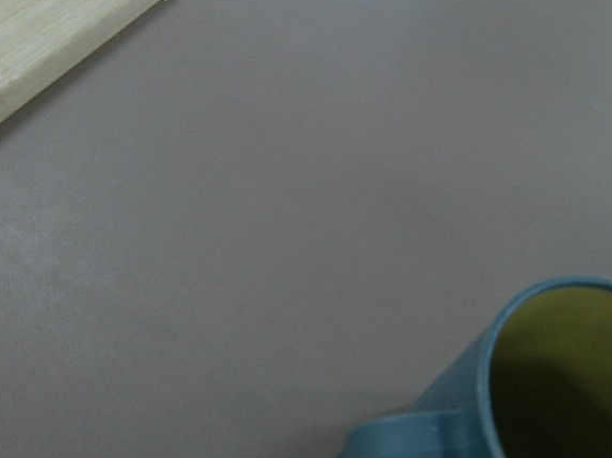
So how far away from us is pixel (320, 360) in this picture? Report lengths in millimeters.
216 millimeters.
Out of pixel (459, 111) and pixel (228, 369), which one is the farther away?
Pixel (459, 111).
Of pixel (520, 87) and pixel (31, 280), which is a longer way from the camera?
Pixel (520, 87).
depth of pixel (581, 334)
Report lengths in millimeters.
154 millimeters.
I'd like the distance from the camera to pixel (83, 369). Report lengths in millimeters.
199 millimeters.
